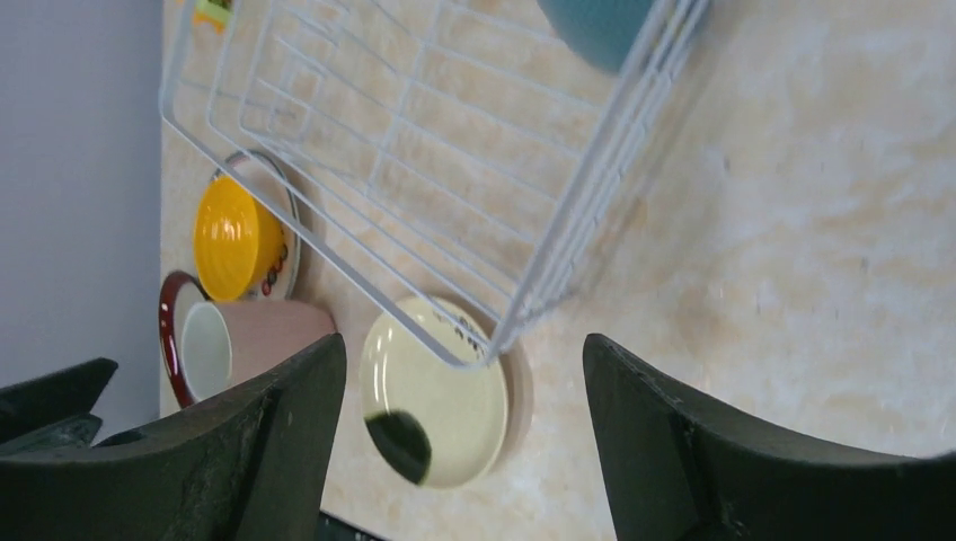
Euclidean distance to the dish rack located at (459, 141) from fingertips - 267 mm
the orange bowl located at (237, 231) distance from fingertips - 431 mm
